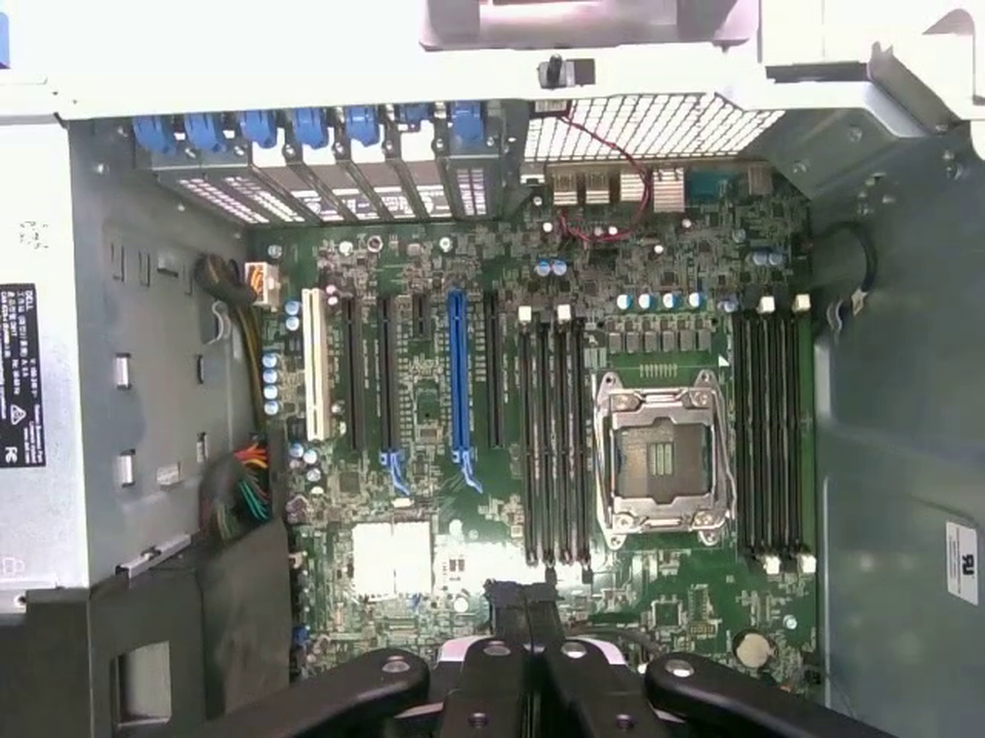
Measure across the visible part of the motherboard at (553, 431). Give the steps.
Actual span ≈ 30.6 cm
Edge pixels: (289, 441), (812, 422)
Apparent span = √((812 - 289)² + (441 - 422)²) = 523 px
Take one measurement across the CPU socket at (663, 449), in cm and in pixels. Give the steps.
Actual span ≈ 8.3 cm
Edge pixels: (662, 388), (666, 531)
Apparent span = √((666 - 662)² + (531 - 388)²) = 143 px
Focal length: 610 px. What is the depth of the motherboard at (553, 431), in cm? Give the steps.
Depth = focal length × actual span / apparent span = 610 × 30.6 / 523 = 35.7 cm
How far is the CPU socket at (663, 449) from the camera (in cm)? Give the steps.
Depth = focal length × actual span / apparent span = 610 × 8.3 / 143 = 35.4 cm
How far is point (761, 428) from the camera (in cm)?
35.3
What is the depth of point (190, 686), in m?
0.237
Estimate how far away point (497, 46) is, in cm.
37.1
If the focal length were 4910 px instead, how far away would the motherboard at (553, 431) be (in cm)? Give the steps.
Depth = focal length × actual span / apparent span = 4910 × 30.6 / 523 = 287.3 cm
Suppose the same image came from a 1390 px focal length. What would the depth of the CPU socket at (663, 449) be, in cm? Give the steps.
Depth = focal length × actual span / apparent span = 1390 × 8.3 / 143 = 80.7 cm
